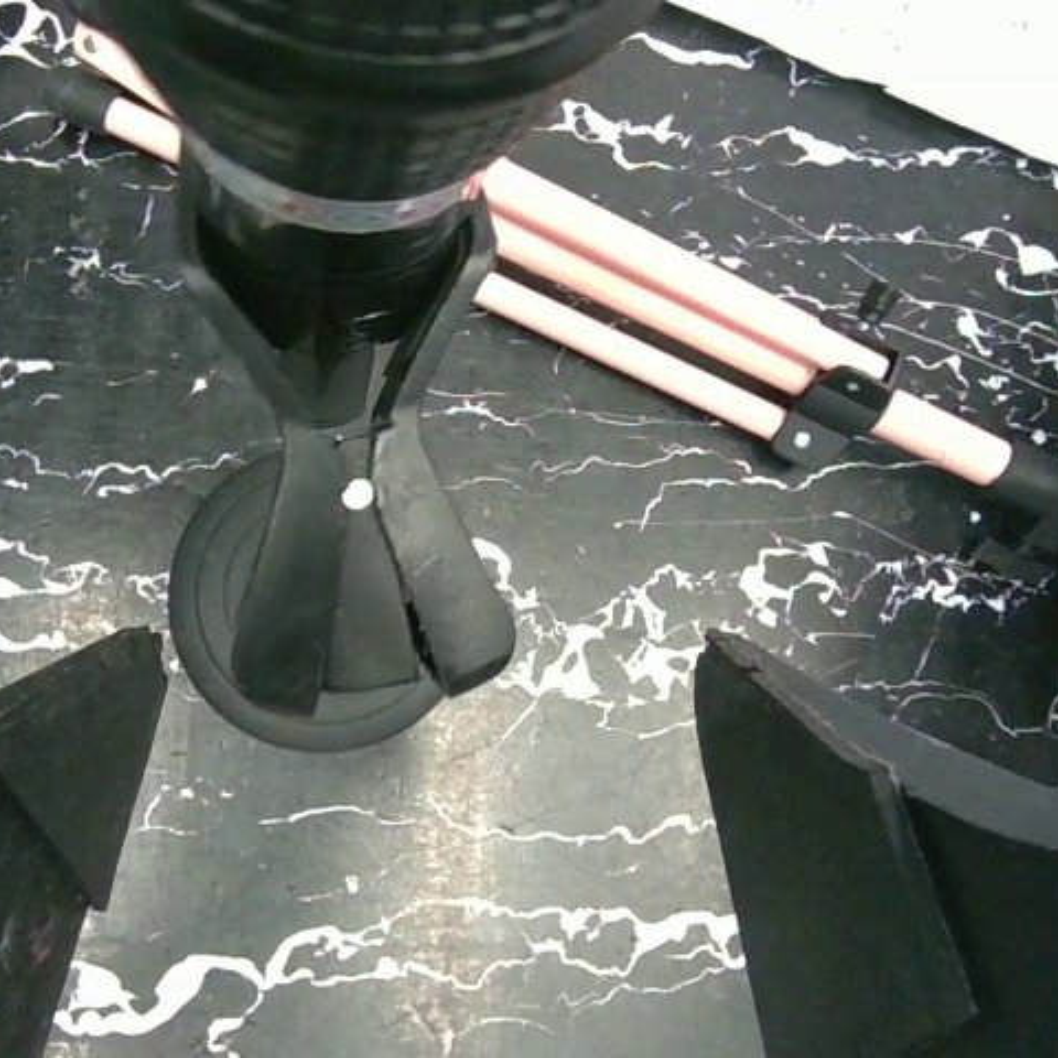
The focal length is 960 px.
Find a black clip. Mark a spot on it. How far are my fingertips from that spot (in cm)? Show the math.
Where the fingertips would meet: pixel (420, 652), depth ≈ 14.9 cm
Black clip: pixel (843, 402), depth ≈ 35.1 cm
Ahead = object depth - fingertip depth = 35.1 - 14.9 = 20.2 cm
Right of the fingertips ≈ 14.5 cm
Down from the fingertips ≈ -6.8 cm
Total distance = sqrt(ahead^2 + right^2 + down^2) = sqrt(20.2^2 + 14.5^2 + (-6.8)^2) = 25.8 cm
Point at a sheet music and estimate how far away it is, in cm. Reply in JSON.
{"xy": [1017, 67], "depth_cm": 42.5}
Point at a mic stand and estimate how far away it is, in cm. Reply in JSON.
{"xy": [342, 622], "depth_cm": 13.0}
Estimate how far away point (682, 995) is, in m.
0.35
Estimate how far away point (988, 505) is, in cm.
39.7
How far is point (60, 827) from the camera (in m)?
0.11
